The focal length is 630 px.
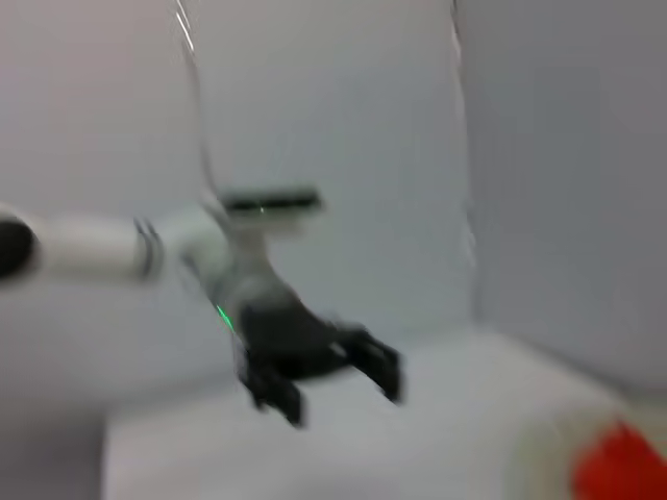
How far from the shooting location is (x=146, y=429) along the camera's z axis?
0.825 metres

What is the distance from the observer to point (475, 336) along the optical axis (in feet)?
3.303

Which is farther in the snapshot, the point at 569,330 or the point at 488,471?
the point at 569,330

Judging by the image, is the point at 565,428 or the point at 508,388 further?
the point at 508,388

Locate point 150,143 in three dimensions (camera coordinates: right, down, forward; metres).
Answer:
(-0.253, -0.145, 0.846)

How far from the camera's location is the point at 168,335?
913 mm

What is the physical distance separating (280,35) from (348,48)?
0.323 ft

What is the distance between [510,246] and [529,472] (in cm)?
39.8

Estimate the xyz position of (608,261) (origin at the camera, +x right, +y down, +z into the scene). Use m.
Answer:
(0.317, 0.012, 0.755)

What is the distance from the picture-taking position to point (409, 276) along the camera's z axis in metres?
1.012

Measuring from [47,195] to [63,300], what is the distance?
0.144 metres

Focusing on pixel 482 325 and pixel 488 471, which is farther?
pixel 482 325

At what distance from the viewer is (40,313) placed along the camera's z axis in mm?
852

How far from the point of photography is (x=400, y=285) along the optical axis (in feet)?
3.318

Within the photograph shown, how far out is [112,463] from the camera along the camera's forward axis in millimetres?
748

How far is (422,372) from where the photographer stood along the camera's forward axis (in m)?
0.896

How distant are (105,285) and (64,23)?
1.121 ft
